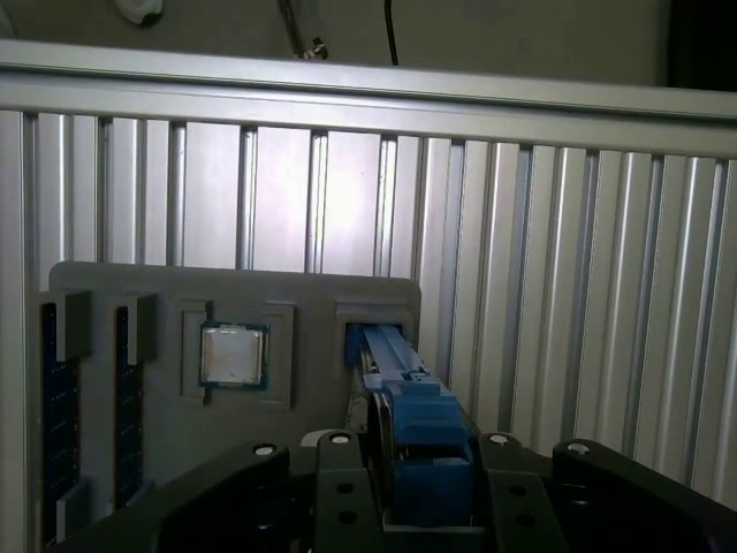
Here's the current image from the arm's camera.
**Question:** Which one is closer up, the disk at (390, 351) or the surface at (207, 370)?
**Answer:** The disk at (390, 351)

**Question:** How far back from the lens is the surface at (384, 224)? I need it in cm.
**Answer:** 26.0 centimeters

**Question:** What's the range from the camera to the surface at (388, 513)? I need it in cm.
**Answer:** 11.0 centimeters

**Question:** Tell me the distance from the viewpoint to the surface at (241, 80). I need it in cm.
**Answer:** 24.6 centimeters

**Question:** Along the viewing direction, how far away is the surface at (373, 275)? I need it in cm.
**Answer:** 26.1 centimeters

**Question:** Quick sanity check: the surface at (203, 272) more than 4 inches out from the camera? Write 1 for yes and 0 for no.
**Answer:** 1

